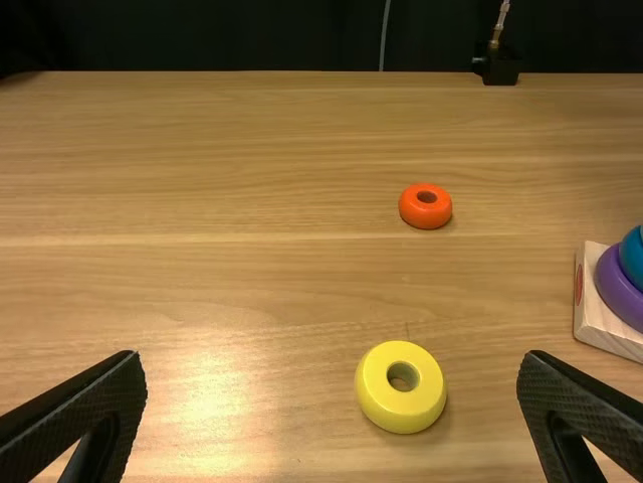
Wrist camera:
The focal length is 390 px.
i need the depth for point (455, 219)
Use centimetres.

33.0 cm from the camera.

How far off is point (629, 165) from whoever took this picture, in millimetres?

397 mm from the camera.

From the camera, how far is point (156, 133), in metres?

Close to 0.431 m.

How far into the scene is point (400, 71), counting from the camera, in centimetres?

Roughly 56.9 cm from the viewpoint.

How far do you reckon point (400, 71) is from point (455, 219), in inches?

roughly 13.0 in

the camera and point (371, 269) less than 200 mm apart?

No

